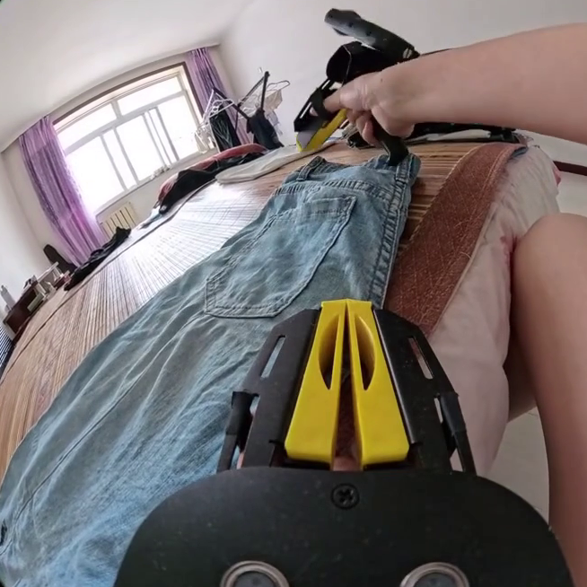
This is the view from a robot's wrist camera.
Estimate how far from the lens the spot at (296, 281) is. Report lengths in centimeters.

39.9 centimeters

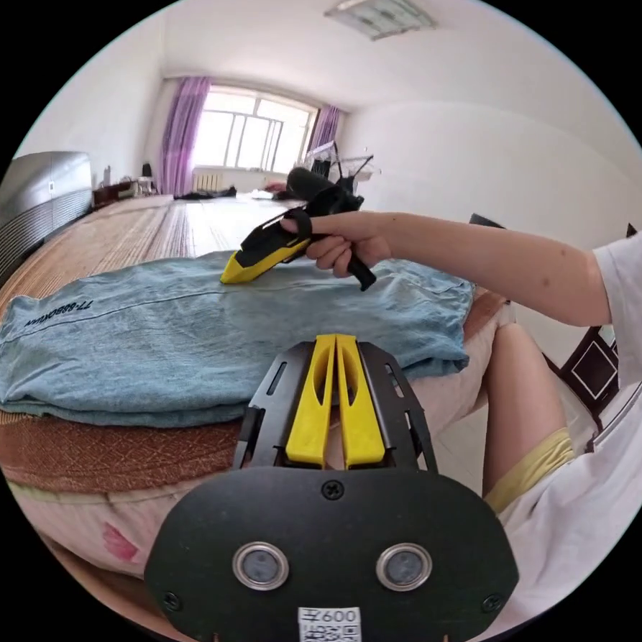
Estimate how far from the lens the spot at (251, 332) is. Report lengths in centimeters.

31.3 centimeters

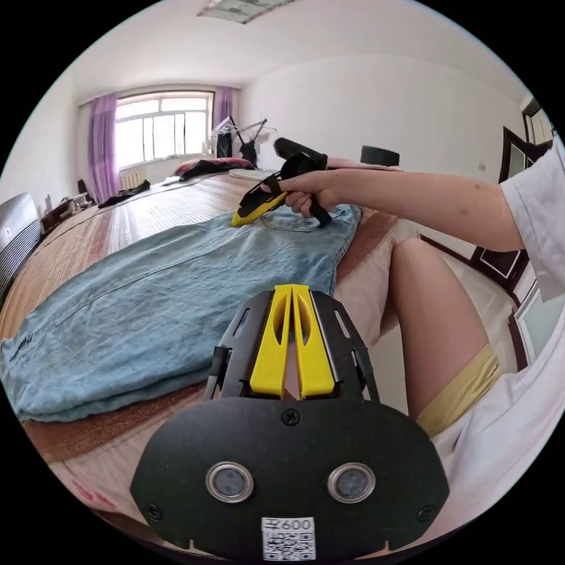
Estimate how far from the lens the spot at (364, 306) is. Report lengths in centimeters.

42.2 centimeters

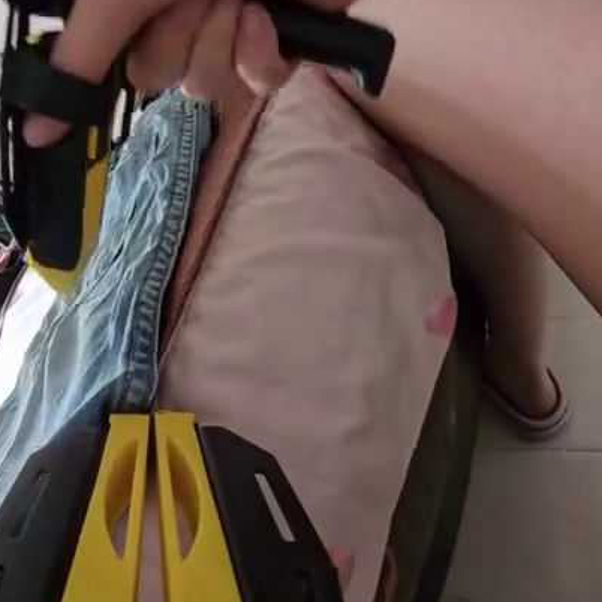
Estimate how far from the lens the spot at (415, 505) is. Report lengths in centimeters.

35.9 centimeters

